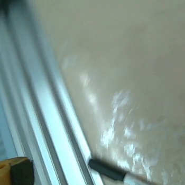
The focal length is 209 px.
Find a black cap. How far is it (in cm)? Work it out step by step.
Position in the image: (107, 169)
Edges: (88, 161), (124, 177)
Size in pixels = sqrt((124 - 88)^2 + (177 - 161)^2) = 39 px
True size ≈ 3.9 cm
Depth = focal length * true size / size in pixels = 209 * 3.9 / 39 = 20.9 cm
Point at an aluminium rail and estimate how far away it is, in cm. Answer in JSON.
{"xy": [32, 97], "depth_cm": 25.0}
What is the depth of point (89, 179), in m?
0.215
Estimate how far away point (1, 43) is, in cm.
27.8
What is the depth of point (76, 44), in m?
0.246
